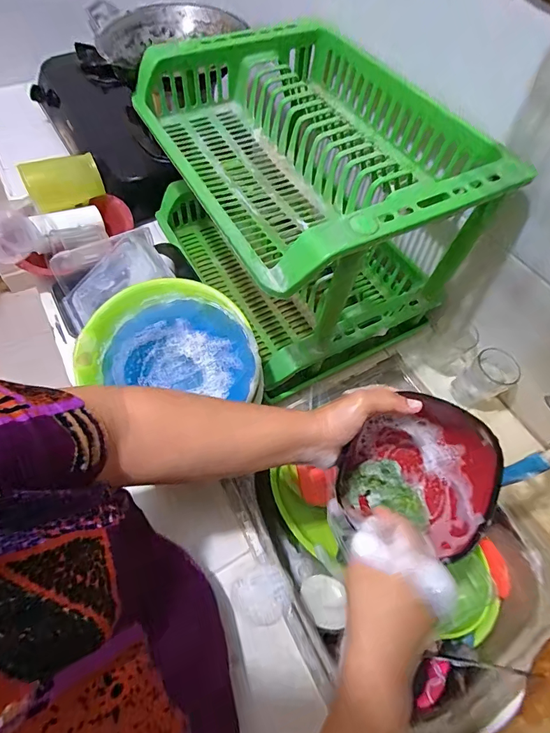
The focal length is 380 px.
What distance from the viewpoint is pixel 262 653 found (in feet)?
1.577

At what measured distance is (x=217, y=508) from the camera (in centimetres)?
55.5

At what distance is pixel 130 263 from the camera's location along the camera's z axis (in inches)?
23.96

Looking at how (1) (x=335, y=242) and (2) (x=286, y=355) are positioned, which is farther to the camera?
(2) (x=286, y=355)

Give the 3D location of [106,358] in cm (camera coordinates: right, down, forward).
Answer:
(-21.6, -1.2, 47.8)

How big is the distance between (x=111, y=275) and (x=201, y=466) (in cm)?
40.6

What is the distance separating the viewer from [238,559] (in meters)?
0.531

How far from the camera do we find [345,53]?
0.599m

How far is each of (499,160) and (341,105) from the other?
0.347 m

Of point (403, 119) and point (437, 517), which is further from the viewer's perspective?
point (403, 119)

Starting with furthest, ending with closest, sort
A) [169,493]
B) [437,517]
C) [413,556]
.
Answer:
[169,493]
[437,517]
[413,556]

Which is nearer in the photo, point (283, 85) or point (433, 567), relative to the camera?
point (433, 567)

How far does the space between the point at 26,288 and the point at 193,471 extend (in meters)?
1.758

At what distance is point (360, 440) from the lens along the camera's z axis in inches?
19.42

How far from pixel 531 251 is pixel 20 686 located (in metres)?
0.666

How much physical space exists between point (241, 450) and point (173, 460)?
6.2 centimetres

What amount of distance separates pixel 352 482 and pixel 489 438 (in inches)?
6.19

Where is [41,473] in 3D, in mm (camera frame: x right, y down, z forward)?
(-155, 69, 251)

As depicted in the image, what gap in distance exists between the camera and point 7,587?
0.213 meters

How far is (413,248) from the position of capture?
27.22 inches

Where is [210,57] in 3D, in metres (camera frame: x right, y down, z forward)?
(-0.104, -0.498, 0.572)

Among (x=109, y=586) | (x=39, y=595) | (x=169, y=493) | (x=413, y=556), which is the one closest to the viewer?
(x=39, y=595)

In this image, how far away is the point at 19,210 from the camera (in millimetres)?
662
